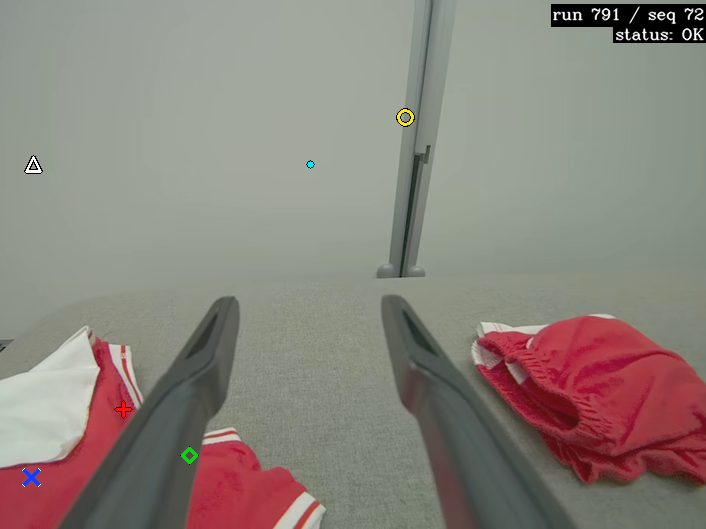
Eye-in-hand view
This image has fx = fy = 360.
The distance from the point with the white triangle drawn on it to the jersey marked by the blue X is seventy-one centimetres.
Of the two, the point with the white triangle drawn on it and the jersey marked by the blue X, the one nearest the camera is the jersey marked by the blue X.
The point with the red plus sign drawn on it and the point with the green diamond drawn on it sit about twenty-two centimetres from each other.
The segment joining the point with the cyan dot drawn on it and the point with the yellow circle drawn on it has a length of twenty centimetres.
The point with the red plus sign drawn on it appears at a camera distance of twenty-three centimetres.
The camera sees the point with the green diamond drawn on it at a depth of six centimetres.
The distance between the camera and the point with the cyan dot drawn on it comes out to seventy-three centimetres.
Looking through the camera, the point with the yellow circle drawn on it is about seventy-two centimetres away.
